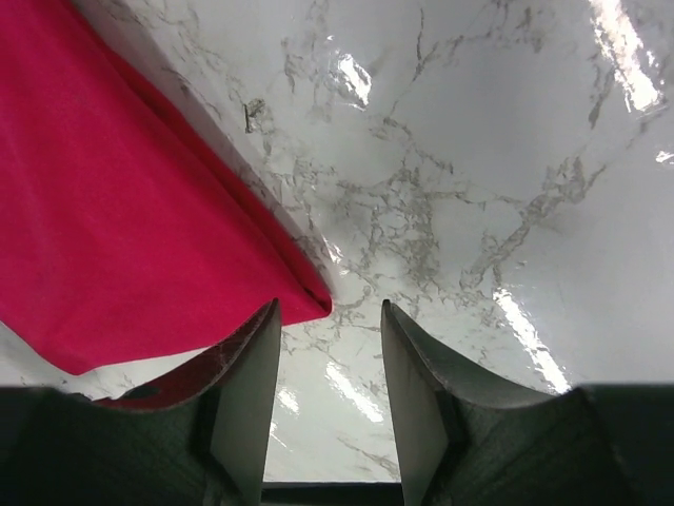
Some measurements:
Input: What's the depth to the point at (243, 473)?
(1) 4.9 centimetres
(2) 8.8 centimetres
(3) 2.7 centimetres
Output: (2)
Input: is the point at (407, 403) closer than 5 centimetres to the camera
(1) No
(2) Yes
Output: (1)
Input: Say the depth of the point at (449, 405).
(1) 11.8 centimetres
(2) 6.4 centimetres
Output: (2)
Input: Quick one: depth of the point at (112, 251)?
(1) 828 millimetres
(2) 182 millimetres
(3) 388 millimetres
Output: (2)
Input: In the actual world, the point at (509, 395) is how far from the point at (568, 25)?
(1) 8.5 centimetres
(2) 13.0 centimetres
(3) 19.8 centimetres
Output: (1)
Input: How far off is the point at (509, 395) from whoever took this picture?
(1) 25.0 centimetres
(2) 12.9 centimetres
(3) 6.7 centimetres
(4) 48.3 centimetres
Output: (3)
